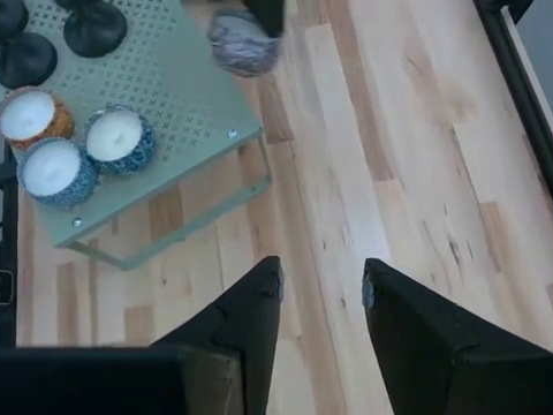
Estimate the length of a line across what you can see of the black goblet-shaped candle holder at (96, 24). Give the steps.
Actual span ~ 6.8 cm
Edges: (63, 28), (127, 28)
Span in the image = 127 - 63 = 64 px
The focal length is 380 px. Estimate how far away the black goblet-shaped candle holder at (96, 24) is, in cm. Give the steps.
Distance = focal length * actual span / span in the image = 380 * 6.8 / 64 = 40.4 cm
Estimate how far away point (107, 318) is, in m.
0.479
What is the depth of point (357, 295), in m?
0.474
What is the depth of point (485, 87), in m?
0.541
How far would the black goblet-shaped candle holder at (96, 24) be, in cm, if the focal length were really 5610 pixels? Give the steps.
Distance = focal length * actual span / span in the image = 5610 * 6.8 / 64 = 596.1 cm
